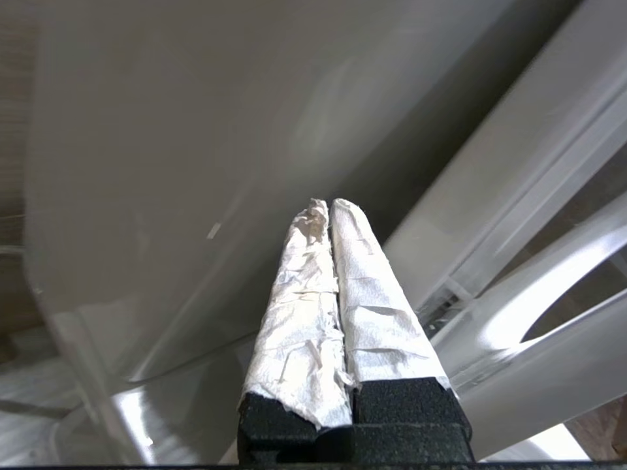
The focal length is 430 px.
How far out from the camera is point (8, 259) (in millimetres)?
455

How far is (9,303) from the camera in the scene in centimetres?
52.3

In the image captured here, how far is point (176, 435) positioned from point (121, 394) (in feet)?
0.134

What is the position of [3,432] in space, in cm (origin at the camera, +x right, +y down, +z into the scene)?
(-39.8, 25.4, 51.1)

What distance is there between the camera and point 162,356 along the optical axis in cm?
22.7

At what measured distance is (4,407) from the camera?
0.528m

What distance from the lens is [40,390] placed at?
1.847 ft

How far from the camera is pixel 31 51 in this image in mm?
305

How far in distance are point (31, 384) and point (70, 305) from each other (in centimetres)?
42.4

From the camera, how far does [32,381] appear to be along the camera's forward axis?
563 mm

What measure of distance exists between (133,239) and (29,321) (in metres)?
0.507

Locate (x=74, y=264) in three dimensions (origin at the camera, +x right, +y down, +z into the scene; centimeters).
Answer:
(-13.9, 1.7, 23.7)

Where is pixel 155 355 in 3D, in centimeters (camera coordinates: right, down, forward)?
(-8.5, 6.5, 22.1)

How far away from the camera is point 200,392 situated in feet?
0.864

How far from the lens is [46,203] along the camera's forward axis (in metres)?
0.244
